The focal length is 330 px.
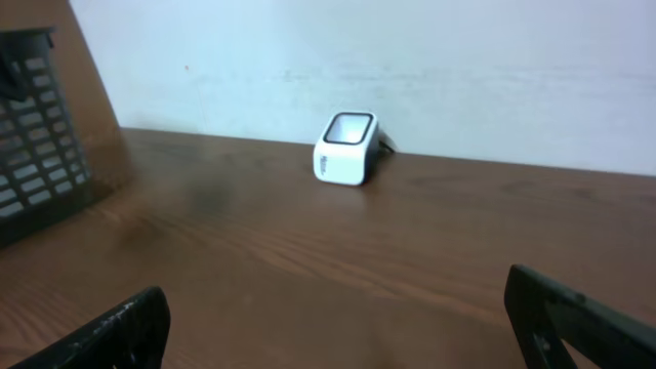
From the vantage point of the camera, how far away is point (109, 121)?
990 millimetres

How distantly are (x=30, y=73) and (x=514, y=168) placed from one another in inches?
28.81

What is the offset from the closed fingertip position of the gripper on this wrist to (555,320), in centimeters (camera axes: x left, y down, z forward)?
(-5.2, -0.4, -2.1)

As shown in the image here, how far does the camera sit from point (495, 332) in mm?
291

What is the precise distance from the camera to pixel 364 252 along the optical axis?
400 millimetres

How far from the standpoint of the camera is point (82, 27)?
34.55 inches

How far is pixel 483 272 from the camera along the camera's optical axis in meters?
0.35

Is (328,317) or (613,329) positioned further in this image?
(328,317)

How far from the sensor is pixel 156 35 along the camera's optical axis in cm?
77.4

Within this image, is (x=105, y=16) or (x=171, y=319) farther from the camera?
(x=105, y=16)

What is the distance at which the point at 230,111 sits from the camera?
77.9cm

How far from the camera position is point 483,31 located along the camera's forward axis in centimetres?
49.1

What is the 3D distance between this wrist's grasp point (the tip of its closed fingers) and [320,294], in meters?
0.27

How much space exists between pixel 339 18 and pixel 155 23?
46.3cm

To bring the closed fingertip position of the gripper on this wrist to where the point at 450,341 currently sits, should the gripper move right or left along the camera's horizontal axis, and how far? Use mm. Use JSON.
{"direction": "right", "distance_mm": 110}

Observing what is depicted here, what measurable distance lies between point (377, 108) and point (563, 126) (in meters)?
0.29

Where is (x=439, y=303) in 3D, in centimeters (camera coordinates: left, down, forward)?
(-11.2, 11.8, 32.4)

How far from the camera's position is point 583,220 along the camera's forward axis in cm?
41.1

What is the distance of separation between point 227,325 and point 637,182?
57.9cm

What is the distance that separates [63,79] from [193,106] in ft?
1.22

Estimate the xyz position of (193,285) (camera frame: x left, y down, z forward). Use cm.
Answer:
(15.1, 11.7, 37.9)

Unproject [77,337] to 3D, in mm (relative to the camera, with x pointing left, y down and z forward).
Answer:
(51, 32, 67)

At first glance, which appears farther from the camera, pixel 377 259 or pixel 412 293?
pixel 377 259

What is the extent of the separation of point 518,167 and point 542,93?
11.9 cm

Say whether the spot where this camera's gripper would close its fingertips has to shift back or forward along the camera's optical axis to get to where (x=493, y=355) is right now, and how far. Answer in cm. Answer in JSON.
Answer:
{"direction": "forward", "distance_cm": 17.8}

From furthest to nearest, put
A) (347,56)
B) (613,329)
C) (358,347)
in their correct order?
(347,56) → (358,347) → (613,329)

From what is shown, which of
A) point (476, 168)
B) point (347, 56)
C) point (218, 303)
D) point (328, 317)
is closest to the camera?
point (328, 317)
